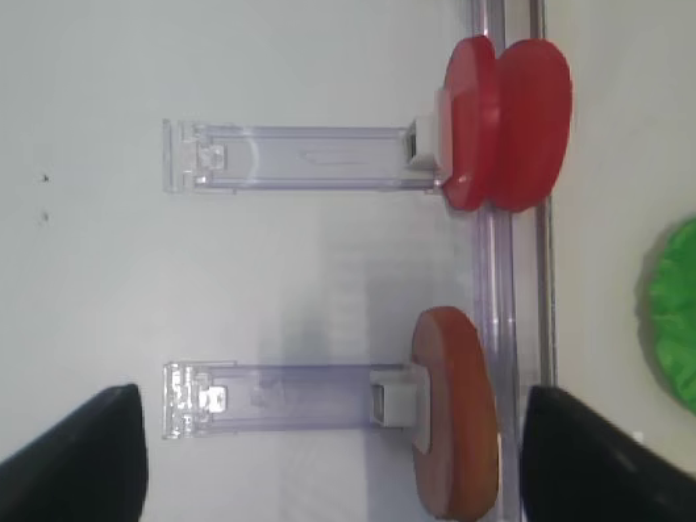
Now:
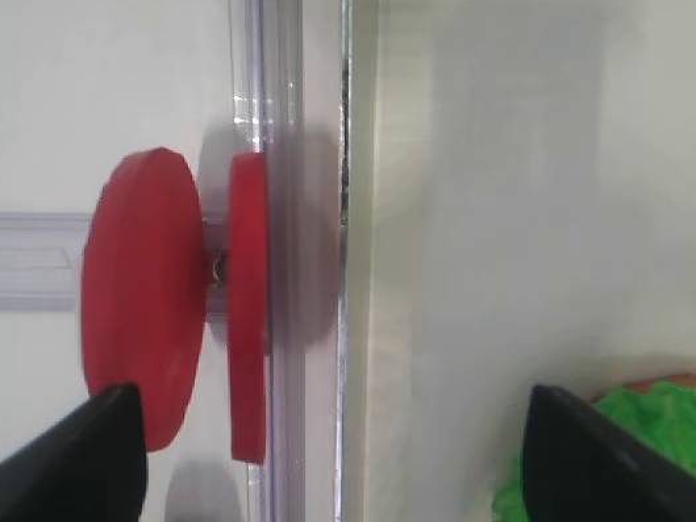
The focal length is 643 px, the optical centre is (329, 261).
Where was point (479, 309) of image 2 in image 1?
[613, 180]
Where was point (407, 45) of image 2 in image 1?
[556, 29]
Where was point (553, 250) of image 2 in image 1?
[651, 142]
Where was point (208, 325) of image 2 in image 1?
[444, 197]
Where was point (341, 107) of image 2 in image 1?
hidden
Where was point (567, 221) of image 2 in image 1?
[656, 124]
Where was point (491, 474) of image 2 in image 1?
[634, 295]
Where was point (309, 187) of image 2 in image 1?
hidden
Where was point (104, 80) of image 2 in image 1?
[385, 48]
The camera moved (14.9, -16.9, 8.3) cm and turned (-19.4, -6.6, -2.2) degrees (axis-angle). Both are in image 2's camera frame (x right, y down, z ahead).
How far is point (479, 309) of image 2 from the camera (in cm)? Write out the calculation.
Same point in image 1: (613, 180)
Lens distortion: small
Corrected for the turn = (613, 180) rotated by (19.4, 6.6, 2.2) degrees = (754, -60)
Disparity in y = -60 - 309 = -369 px
Pixels from centre = -60 - 261 = -321 px
Depth = (focal length * move down - pixels from centre * move ahead) / disparity = (643 * (-16.9) - (-321) * 8.3) / (-369) = (-10866.7 - (-2664.3)) / (-369) = -8202.4 / (-369) = 22.2 cm
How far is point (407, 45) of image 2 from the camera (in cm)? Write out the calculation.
Same point in image 1: (556, 29)
Lens distortion: small
Corrected for the turn = (556, 29) rotated by (19.4, 6.6, 2.2) degrees = (722, -275)
Disparity in y = -275 - 45 = -320 px
Pixels from centre = -275 - 261 = -536 px
Depth = (focal length * move down - pixels from centre * move ahead) / disparity = (643 * (-16.9) - (-536) * 8.3) / (-320) = (-10866.7 - (-4448.8)) / (-320) = -6417.9 / (-320) = 20.1 cm
